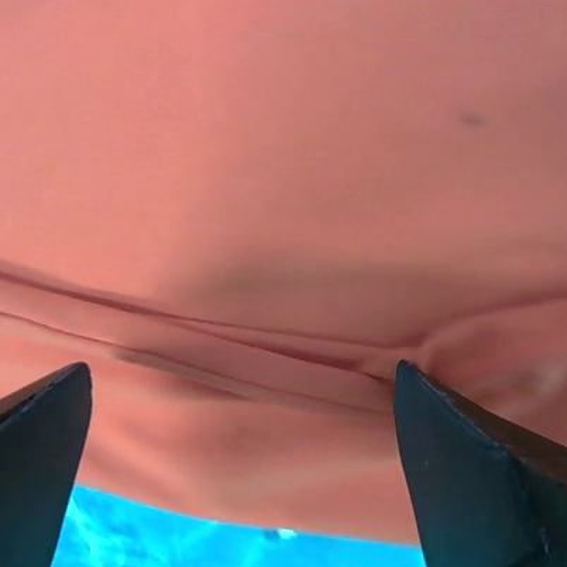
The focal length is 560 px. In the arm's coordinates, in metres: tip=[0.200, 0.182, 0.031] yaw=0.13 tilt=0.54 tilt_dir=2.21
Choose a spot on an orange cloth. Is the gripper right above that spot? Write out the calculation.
Orange cloth: pixel (237, 192)
Going straight down, the gripper lands at: (260, 346)
Gap right in the image ≈ -0.006 m
Gap up in the image ≈ 0.045 m
Image right, in the arm's axes = (cos(yaw), sin(yaw)) = (cos(0.13), sin(0.13)) = (0.992, 0.130)
Image up, in the arm's axes = (-sin(yaw), cos(yaw)) = (-0.130, 0.992)
Move = gap right × image right + gap up × image up = -0.006 × (0.992, 0.130) + 0.045 × (-0.130, 0.992) = (-0.012, 0.044) m
Target = tip + move = (0.200, 0.182) + (-0.012, 0.044) = (0.188, 0.226) m
Distance to move = √((-0.012)² + 0.044²) = 0.046 m
Lined up (within 0.02 m)? 0.046 ≥ 0.02, so no
